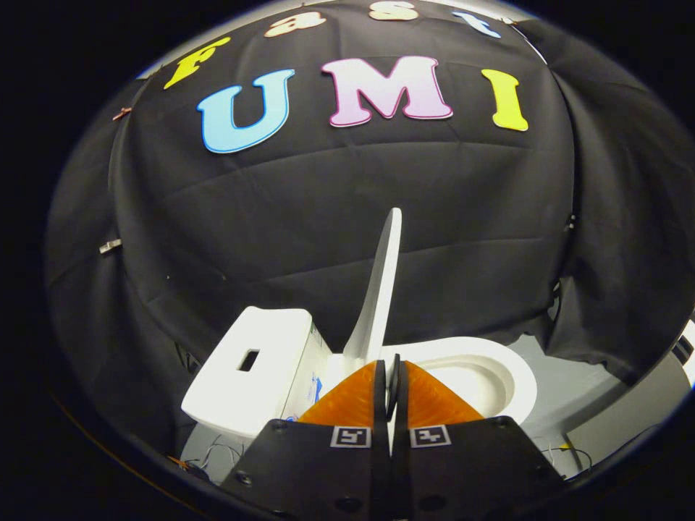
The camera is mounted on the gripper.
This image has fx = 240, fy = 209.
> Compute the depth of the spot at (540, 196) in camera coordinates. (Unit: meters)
0.629m.
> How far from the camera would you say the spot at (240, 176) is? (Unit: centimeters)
62.3cm.
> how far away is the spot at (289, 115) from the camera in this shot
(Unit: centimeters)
55.9cm.
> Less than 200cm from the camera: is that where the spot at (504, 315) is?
Yes.
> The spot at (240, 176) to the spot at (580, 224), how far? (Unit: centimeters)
128.3cm.
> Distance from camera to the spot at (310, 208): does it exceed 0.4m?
Yes.
